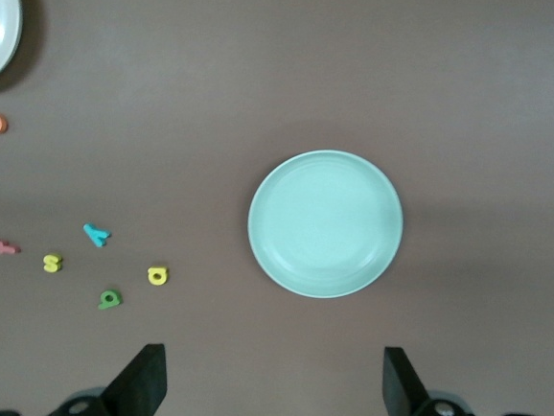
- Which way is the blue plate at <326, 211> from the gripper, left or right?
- right
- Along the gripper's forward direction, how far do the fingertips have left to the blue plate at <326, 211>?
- 33.7 cm
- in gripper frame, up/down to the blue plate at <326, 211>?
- up by 3.2 cm
